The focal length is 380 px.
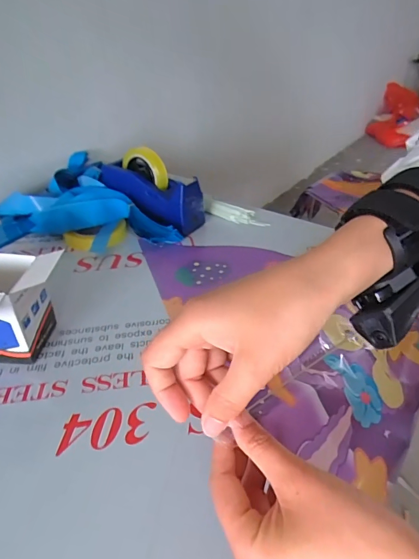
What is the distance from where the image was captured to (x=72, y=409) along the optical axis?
15.89 inches

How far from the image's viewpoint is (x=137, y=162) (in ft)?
2.425

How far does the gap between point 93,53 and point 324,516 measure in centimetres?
173.4

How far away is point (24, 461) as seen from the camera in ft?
1.164

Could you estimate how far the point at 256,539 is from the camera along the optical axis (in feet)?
0.649

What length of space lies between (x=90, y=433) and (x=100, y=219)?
0.437 m

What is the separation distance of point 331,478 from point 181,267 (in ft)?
1.462

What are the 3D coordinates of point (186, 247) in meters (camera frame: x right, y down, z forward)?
(-0.041, -0.059, 0.690)

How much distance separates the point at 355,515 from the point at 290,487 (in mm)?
34

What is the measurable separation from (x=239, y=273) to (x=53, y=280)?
0.296m

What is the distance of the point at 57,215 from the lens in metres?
0.710

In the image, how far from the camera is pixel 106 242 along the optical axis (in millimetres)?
684

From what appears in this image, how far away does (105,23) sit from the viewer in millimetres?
1316

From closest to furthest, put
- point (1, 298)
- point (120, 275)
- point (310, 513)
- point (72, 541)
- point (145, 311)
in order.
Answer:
point (310, 513) → point (72, 541) → point (1, 298) → point (145, 311) → point (120, 275)

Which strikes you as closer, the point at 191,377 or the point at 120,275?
the point at 191,377

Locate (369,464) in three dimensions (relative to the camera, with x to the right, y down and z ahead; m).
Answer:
(0.137, 0.159, 0.327)

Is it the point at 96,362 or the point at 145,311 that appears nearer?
the point at 96,362

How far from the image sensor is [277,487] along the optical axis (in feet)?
0.704

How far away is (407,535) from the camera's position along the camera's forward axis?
19.0 centimetres

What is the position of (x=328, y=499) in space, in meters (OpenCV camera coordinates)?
(0.063, 0.115, 0.200)

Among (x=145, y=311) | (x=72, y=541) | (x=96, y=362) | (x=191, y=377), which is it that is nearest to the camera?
(x=191, y=377)

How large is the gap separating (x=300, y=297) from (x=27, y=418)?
329 millimetres

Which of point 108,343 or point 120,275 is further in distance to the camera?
point 120,275
